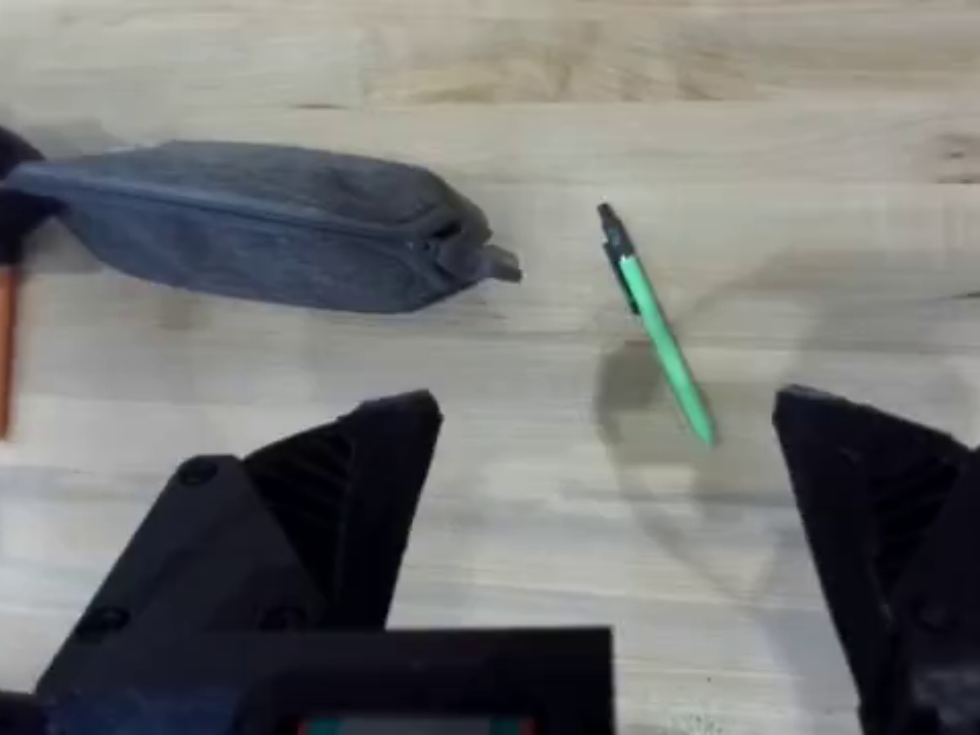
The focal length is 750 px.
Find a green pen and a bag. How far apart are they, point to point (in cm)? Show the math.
Green pen: pixel (621, 254), depth ≈ 41.3 cm
Bag: pixel (268, 223), depth ≈ 36.3 cm
Offset in the image plane ≈ 17.3 cm
Depth offset = 41.3 - 36.3 = 5.0 cm
Distance = √(offset in the image plane² + depth offset²) = √(17.3² + 5.0²) = 18.0 cm
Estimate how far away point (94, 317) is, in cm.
47.0
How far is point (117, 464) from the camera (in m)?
0.47
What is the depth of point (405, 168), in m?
0.41
